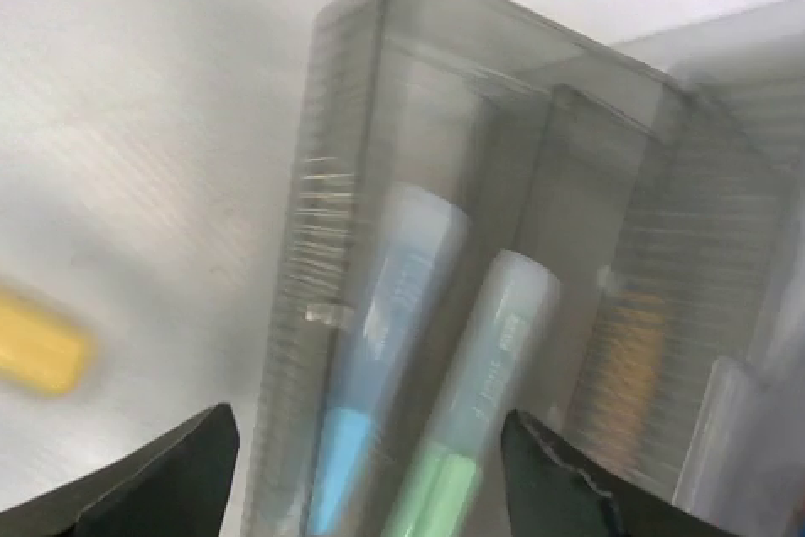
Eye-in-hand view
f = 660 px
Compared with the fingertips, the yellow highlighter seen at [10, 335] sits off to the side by 11.9 cm left.
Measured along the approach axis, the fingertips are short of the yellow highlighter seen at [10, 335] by 5.6 cm.
